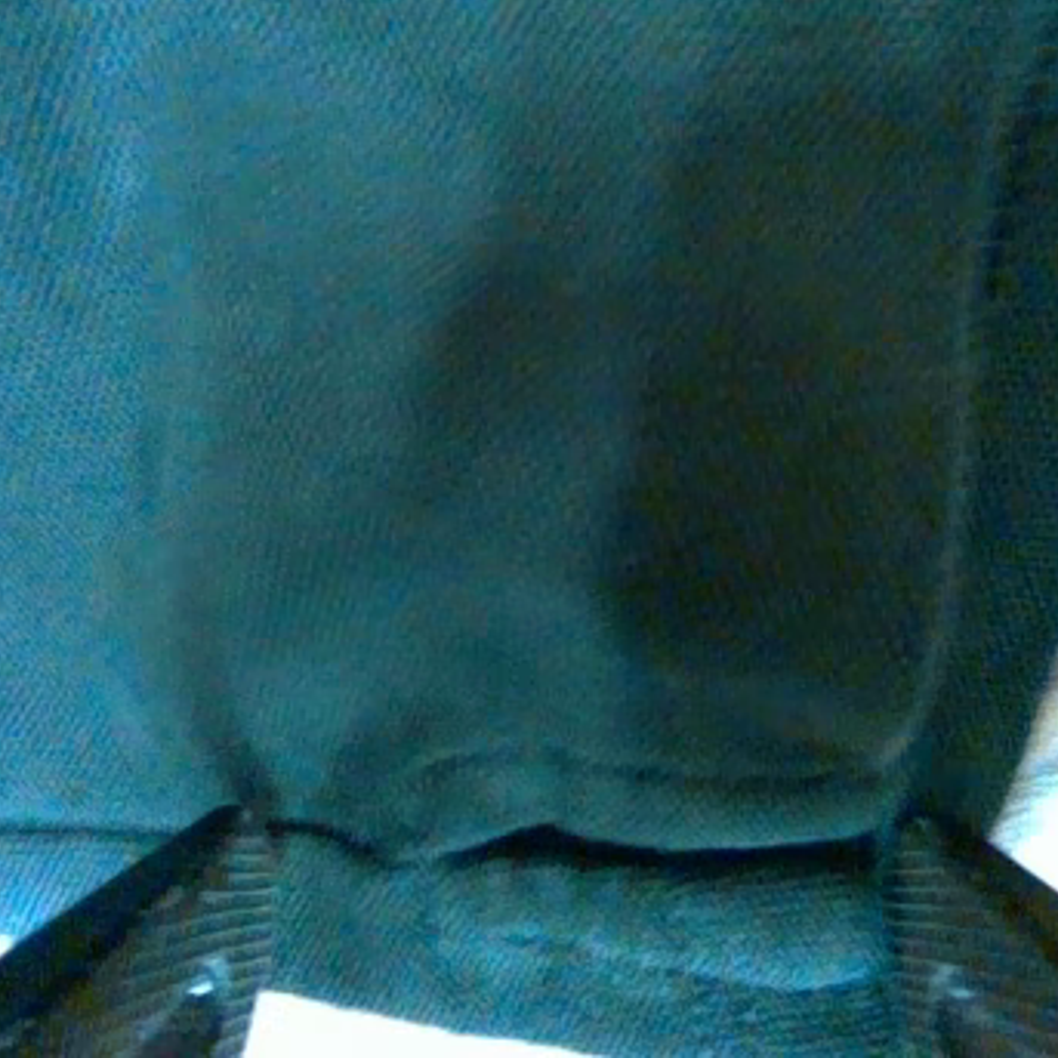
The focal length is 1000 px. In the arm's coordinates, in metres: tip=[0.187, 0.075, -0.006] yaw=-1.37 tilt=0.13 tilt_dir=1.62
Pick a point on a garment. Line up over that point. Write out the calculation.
Garment: at (377, 384)
Spot straight below the gripper: (576, 853)
Error right in the picture ≈ -0.016 m
Error up in the picture ≈ 0.046 m
Picture right, in the arm's axes = (cos(yaw), sin(yaw)) = (cos(-1.37), sin(-1.37)) = (0.199, -0.980)
Picture up, in the arm's axes = (-sin(yaw), cos(yaw)) = (0.980, 0.199)
Move = error right * picture right + error up * picture up = -0.016 * (0.199, -0.980) + 0.046 * (0.980, 0.199) = (0.042, 0.025) m
New position = tip + move = (0.187, 0.075) + (0.042, 0.025) = (0.229, 0.100) m
Distance to move = sqrt(0.042^2 + 0.025^2) = 0.049 m
Lined up to begin with (within 0.02 m)? 0.049 >= 0.02, so no
